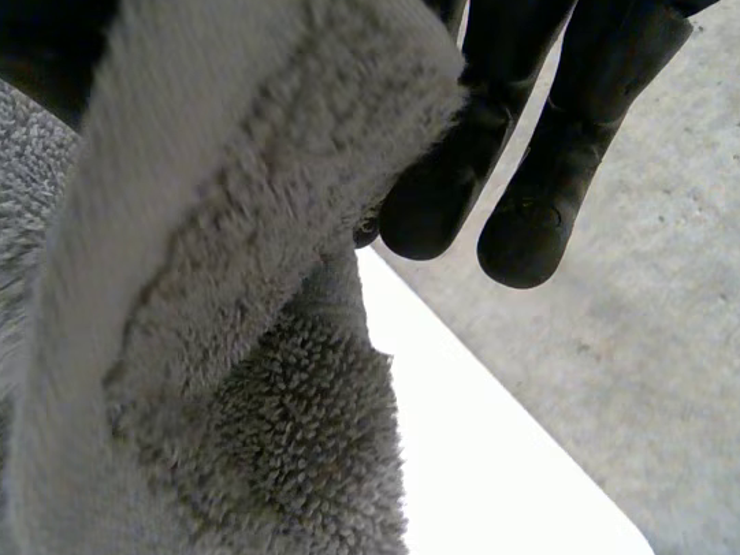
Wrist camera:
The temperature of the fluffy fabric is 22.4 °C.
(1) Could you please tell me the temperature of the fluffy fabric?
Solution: The temperature of the fluffy fabric is 22.4 °C.
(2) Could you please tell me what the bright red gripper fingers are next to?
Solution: The gripper fingers are actually black, and they are next to a grey, fluffy cloth.
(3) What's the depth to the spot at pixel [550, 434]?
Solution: 66.8 centimeters
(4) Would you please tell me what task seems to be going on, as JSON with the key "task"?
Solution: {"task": "handling a towel"}
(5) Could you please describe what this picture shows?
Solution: A close-up view shows a grey, fluffy towel beside black robotic gripper fingers, with a bright white surface and a pale, mottled surface behind them.
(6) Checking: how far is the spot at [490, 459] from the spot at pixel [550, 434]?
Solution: 13.6 centimeters
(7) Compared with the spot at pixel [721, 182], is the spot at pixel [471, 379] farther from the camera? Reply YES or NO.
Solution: YES
